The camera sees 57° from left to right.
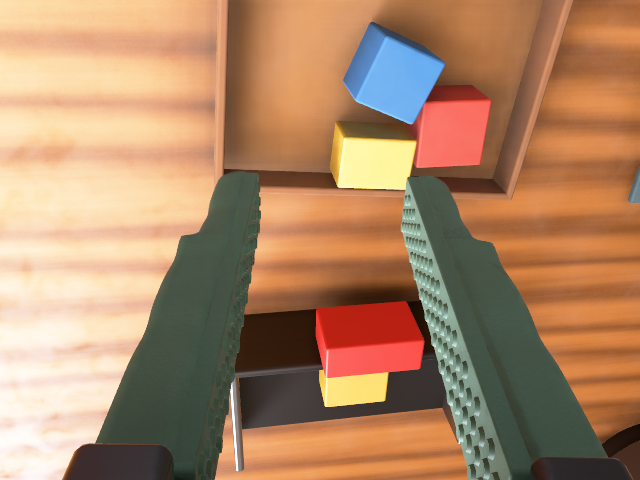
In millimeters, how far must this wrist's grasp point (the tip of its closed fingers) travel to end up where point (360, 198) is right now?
300

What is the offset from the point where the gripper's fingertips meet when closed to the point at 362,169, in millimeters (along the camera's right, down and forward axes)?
(26, -38, 237)

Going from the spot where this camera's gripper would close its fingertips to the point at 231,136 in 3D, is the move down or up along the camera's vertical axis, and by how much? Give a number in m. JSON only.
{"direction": "up", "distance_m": 0.062}

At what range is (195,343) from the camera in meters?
0.10

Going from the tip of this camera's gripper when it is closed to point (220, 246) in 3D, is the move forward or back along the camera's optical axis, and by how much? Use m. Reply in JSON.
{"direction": "back", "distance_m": 0.043}

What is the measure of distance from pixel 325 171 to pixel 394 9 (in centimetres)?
12.2

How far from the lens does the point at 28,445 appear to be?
54.7 centimetres

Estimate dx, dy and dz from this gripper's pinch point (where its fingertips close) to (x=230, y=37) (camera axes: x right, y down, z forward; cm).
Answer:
(-6.1, -12.0, 21.0)

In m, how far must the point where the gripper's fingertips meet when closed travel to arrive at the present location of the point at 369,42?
0.24

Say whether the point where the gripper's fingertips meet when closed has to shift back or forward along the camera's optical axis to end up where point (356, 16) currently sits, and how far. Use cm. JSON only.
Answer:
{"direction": "forward", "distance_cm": 21.6}

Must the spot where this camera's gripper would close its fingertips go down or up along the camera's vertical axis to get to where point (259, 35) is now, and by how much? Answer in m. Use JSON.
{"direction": "up", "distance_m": 0.122}

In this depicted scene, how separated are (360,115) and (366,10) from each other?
2.81 inches

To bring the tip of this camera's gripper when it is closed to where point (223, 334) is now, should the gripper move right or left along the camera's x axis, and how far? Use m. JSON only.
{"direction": "left", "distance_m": 0.020}

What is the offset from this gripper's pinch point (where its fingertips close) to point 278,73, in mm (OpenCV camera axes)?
(-31, -101, 227)

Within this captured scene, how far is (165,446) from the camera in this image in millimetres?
78

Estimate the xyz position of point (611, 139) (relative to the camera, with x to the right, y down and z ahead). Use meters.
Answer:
(0.236, -0.081, 0.474)

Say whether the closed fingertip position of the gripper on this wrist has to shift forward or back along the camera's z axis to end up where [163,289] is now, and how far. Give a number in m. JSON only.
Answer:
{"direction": "back", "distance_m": 0.057}

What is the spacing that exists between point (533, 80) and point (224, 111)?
21.1 cm

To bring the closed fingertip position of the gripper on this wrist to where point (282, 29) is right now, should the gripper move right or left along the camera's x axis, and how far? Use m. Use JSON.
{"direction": "left", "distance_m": 0.028}

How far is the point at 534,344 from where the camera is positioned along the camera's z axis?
100 mm
